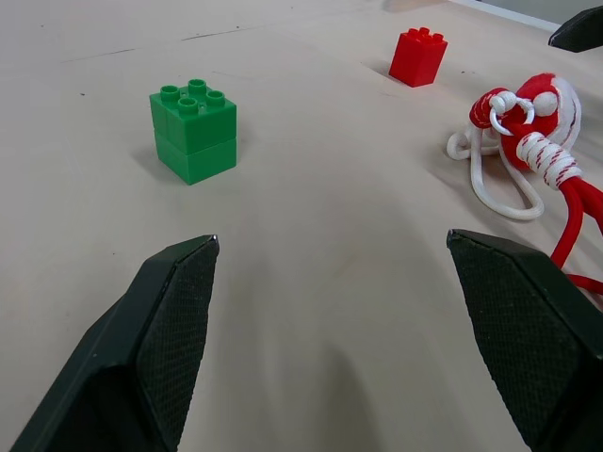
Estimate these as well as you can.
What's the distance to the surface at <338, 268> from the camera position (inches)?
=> 6.4 inches
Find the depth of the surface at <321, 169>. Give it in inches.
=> 8.6 inches
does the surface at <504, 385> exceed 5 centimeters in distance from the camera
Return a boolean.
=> true
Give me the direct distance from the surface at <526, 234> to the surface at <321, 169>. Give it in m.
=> 0.117 meters
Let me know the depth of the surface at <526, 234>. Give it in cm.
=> 19.7 centimeters
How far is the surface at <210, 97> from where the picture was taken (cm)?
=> 18.1 centimeters
